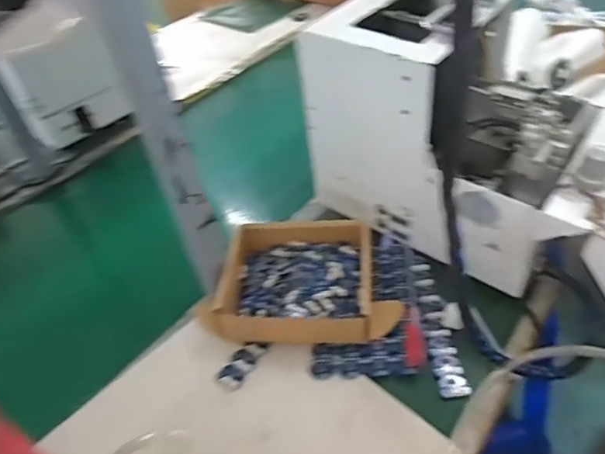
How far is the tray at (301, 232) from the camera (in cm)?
57.9
